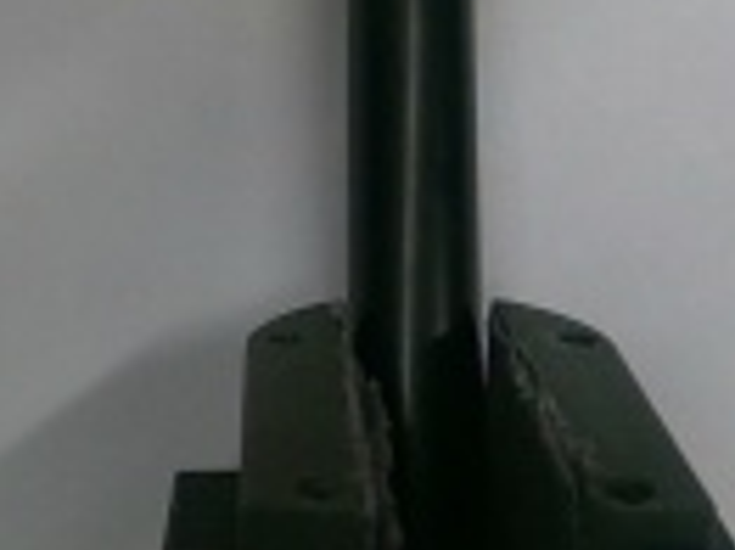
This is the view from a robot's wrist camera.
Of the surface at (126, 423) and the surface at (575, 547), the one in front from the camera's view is the surface at (575, 547).
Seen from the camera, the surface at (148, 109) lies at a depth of 0.12 m.
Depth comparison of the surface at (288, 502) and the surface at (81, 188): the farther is the surface at (81, 188).
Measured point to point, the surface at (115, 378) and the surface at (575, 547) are 0.05 m apart.
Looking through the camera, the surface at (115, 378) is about 0.11 m away.
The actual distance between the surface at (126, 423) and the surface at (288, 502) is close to 0.04 m.
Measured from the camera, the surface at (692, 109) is 0.12 m away.
